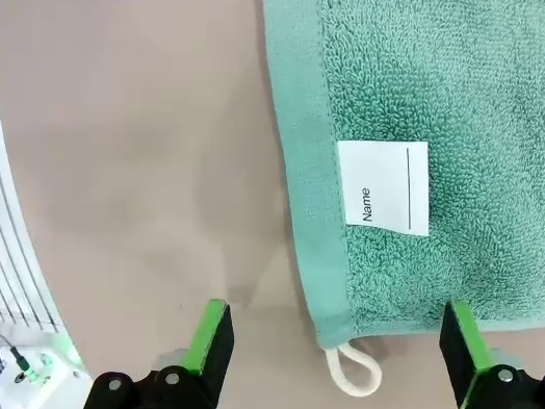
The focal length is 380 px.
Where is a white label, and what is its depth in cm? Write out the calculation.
Location: (383, 186)
Endpoints: (342, 188), (427, 188)
Size in the image = 427 − 342 = 85 px
True size ≈ 3.0 cm
Depth = focal length × true size ÷ size in the image = 380 × 3.0 ÷ 85 = 13.4 cm
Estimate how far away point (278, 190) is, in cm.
13.4
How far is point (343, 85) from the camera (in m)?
0.12
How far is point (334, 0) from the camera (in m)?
0.11
